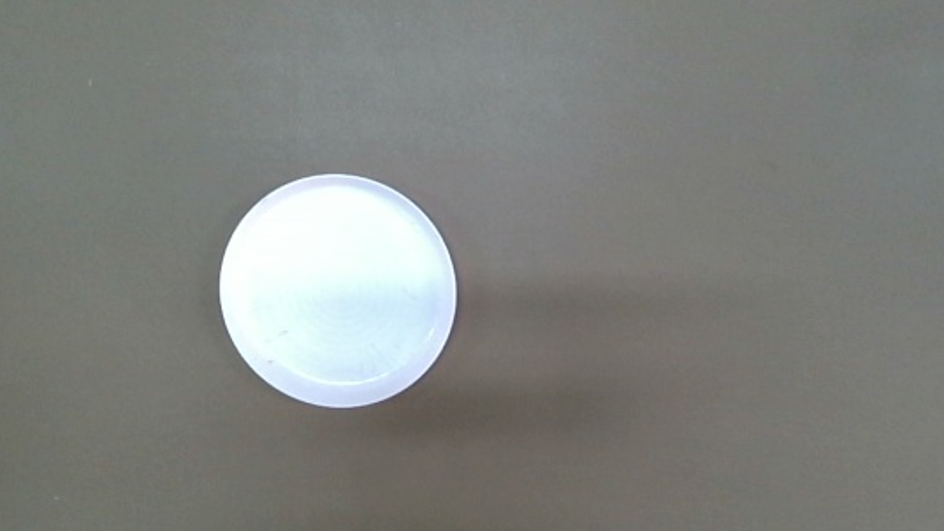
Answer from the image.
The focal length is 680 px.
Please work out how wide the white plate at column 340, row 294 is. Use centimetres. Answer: approx. 18.4 cm
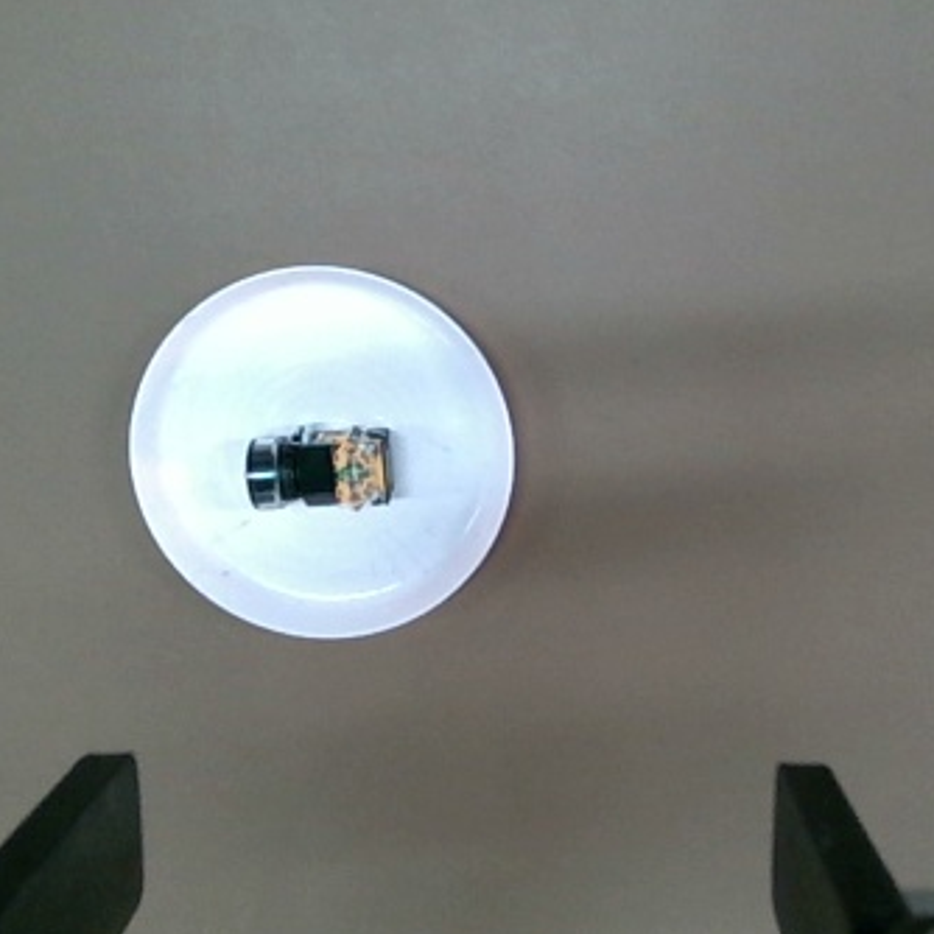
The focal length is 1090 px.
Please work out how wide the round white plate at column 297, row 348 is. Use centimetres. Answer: approx. 18.6 cm
